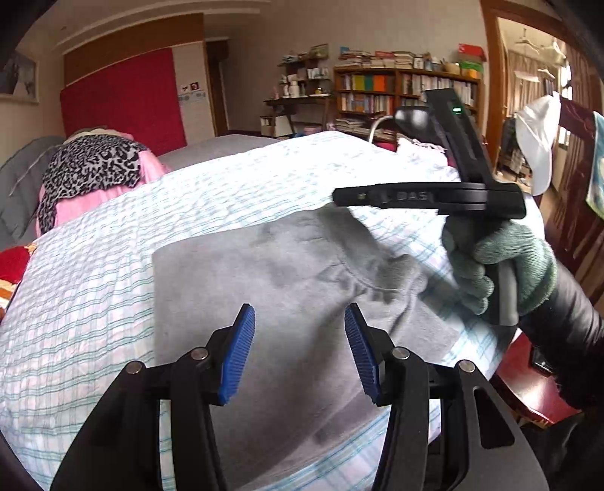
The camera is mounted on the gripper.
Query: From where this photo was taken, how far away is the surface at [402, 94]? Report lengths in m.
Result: 1.66
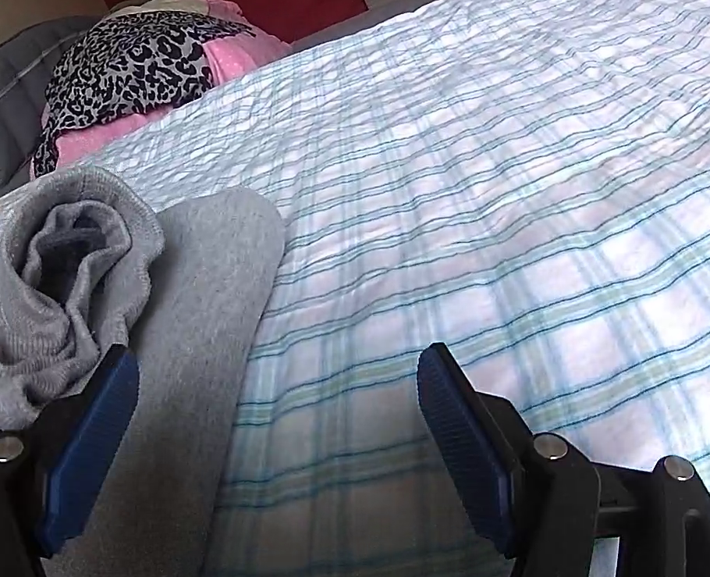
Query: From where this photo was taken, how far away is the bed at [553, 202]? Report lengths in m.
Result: 0.21
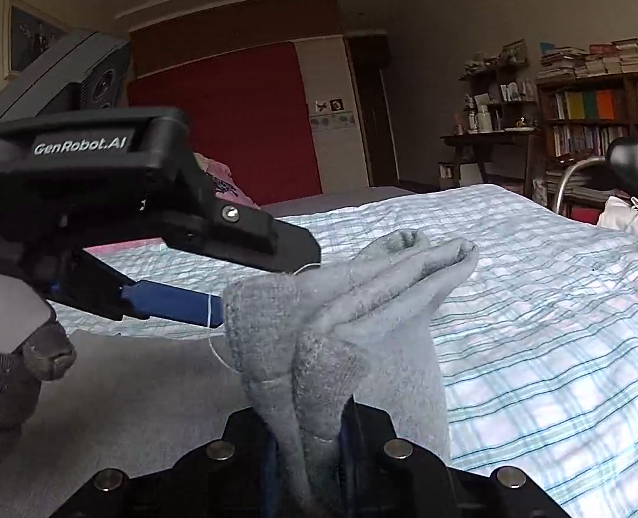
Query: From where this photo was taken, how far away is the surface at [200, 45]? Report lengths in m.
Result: 3.30
